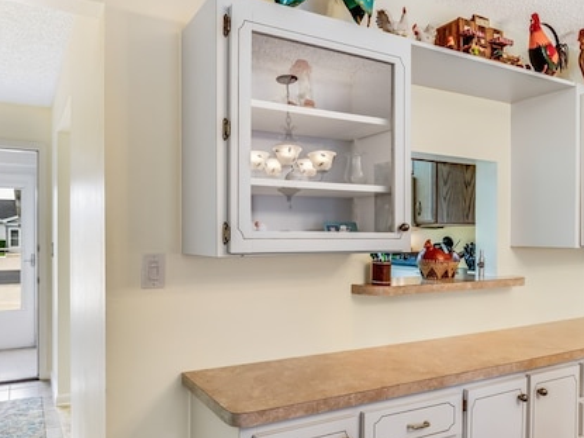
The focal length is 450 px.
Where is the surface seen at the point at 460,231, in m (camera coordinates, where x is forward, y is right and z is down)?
(2.96, 1.03, 0.09)

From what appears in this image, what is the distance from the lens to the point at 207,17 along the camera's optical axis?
150 centimetres

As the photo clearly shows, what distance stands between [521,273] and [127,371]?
230 centimetres

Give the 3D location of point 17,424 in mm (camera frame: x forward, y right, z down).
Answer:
(2829, -1910, 1434)

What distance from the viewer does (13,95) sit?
338cm

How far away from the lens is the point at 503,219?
9.01ft

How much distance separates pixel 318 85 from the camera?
5.62 feet

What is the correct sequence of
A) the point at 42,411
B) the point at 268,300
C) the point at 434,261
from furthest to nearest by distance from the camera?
the point at 42,411, the point at 434,261, the point at 268,300

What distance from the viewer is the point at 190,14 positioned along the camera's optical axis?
1.71 m

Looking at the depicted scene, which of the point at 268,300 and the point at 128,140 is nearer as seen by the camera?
the point at 128,140

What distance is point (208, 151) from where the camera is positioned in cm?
147

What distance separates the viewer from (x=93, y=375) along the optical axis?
5.71 feet

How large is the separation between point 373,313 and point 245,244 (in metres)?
0.97

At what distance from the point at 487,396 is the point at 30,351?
461 centimetres

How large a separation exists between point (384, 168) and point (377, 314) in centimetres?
75

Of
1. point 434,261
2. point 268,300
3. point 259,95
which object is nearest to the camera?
point 259,95

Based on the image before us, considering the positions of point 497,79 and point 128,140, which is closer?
point 128,140

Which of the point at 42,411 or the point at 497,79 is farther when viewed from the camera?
the point at 42,411

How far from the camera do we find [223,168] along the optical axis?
143 centimetres

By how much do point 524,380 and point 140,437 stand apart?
1.61 metres

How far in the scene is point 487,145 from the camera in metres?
2.69

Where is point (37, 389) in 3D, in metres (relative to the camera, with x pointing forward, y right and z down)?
(3.50, -2.17, 1.45)

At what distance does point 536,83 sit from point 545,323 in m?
1.39
